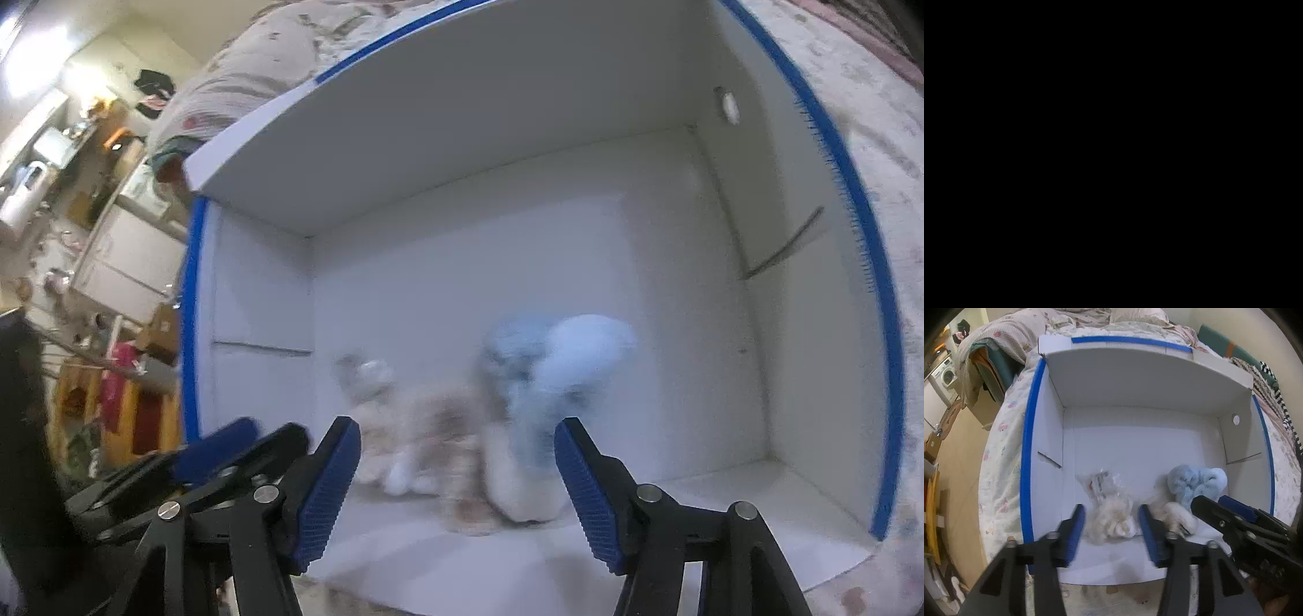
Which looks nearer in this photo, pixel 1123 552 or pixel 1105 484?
pixel 1123 552

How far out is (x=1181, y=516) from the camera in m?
0.179

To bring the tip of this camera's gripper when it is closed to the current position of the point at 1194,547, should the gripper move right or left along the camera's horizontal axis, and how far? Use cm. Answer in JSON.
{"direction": "right", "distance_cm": 4.6}

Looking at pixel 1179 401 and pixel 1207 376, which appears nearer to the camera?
pixel 1207 376

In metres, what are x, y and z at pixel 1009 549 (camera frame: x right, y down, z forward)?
(-0.061, 0.048, 0.060)

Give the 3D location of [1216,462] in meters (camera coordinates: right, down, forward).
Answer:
(0.213, -0.015, 0.241)

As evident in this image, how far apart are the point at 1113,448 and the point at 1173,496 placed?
0.126m

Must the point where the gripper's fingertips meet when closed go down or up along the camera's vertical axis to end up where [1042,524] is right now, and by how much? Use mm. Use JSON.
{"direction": "down", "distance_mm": 20}

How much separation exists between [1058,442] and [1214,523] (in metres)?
0.213

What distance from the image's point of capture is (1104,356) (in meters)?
0.131

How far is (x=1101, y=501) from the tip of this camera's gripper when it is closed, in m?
0.079

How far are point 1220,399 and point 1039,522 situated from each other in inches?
12.86

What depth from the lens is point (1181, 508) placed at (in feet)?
0.613

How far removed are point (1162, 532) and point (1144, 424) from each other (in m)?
0.199

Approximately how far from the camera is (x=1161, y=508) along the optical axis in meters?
0.217

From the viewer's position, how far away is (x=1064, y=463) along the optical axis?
0.730 ft

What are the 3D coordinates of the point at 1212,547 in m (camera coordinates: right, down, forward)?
(0.056, 0.043, 0.059)

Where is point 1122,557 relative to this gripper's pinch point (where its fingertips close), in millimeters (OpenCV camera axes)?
(12, 61, 7)

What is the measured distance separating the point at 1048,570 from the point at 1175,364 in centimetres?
22.6

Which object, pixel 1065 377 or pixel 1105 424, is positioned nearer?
pixel 1065 377

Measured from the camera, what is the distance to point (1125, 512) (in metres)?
0.200

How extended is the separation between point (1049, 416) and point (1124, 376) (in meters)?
0.111

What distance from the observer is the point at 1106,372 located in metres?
0.159

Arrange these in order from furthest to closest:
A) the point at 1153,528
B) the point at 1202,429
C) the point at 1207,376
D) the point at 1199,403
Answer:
1. the point at 1202,429
2. the point at 1199,403
3. the point at 1207,376
4. the point at 1153,528

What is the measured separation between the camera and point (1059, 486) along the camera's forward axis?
20.3 centimetres

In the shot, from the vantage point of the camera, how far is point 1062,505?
0.685ft

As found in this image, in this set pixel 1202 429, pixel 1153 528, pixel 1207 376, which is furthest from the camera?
pixel 1202 429
